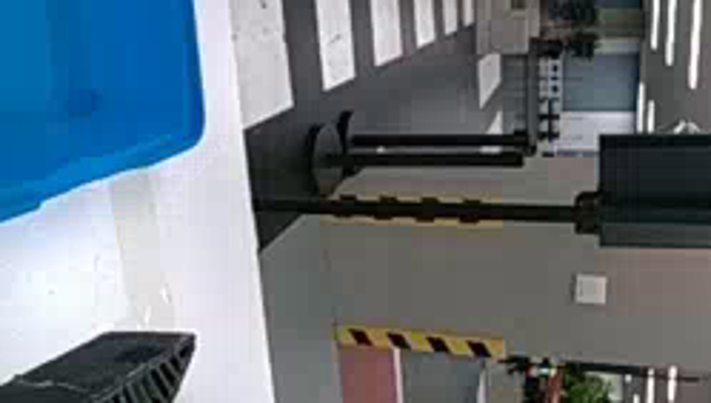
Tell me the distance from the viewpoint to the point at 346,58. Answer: 3.021 m
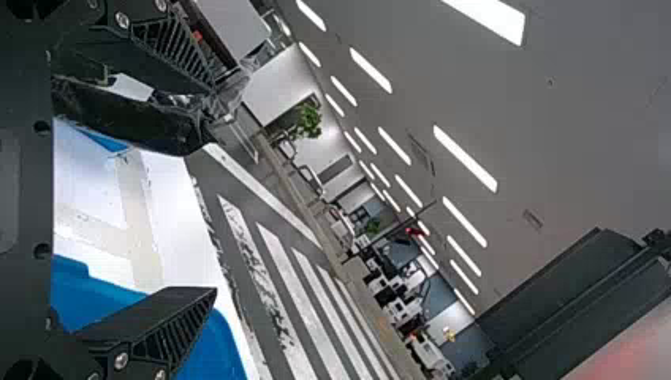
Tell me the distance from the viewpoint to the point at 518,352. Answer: 1.313 m
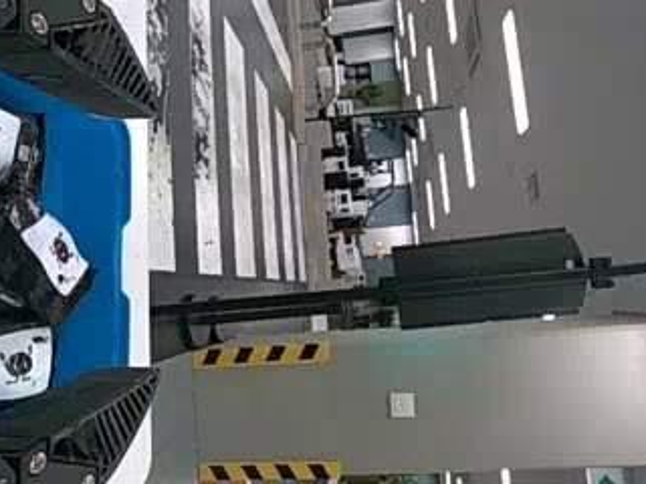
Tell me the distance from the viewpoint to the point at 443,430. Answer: 2.315 m
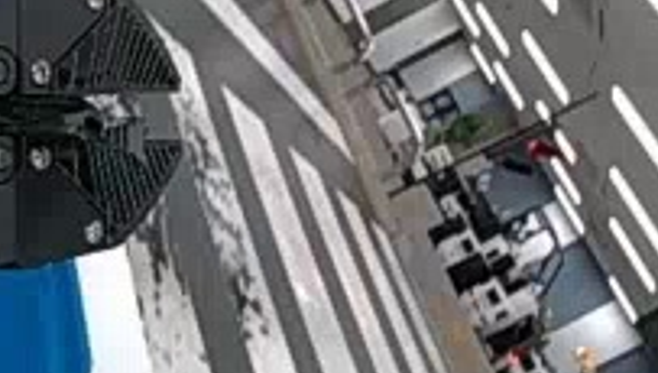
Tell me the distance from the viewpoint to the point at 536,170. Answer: 8.532 m
